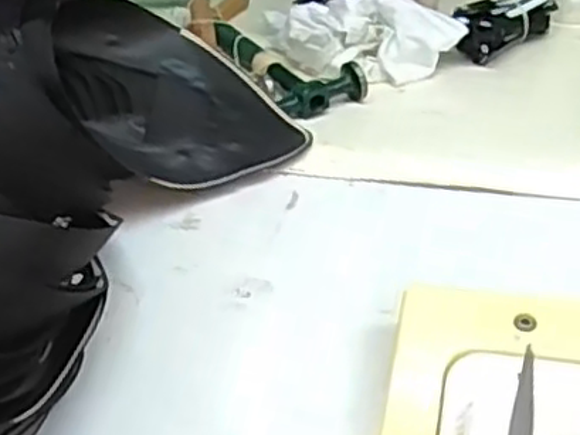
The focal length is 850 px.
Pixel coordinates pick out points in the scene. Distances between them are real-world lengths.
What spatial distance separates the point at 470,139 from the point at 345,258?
28.3 centimetres

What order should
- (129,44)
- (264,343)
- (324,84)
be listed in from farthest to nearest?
(324,84)
(129,44)
(264,343)

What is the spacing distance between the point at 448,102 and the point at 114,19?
341 millimetres

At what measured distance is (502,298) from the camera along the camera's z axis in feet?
1.600

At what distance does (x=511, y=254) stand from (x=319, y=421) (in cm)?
18.1

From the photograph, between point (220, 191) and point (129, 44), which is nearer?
point (220, 191)

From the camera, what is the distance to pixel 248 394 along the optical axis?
0.477 metres

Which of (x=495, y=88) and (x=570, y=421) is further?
(x=495, y=88)

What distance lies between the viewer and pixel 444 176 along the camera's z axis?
2.042 ft

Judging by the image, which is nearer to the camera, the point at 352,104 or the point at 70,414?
the point at 70,414

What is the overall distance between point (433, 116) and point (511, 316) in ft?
1.297

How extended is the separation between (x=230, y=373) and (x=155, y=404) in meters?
0.046

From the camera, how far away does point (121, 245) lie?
582mm

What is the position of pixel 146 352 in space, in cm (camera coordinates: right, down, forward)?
(-8.4, 7.9, 50.4)

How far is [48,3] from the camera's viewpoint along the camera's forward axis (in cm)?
61.7

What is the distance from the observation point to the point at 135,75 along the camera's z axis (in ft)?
2.282

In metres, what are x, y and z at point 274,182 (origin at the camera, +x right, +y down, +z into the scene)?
(-0.012, -0.026, 0.640)

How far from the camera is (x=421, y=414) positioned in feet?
1.432

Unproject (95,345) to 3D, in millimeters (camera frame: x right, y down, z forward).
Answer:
(-114, 75, 505)

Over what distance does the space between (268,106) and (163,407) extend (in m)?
0.307

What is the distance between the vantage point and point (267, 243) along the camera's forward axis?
586 millimetres

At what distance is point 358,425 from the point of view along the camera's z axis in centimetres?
44.8

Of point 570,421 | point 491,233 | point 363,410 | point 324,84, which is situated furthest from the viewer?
point 324,84
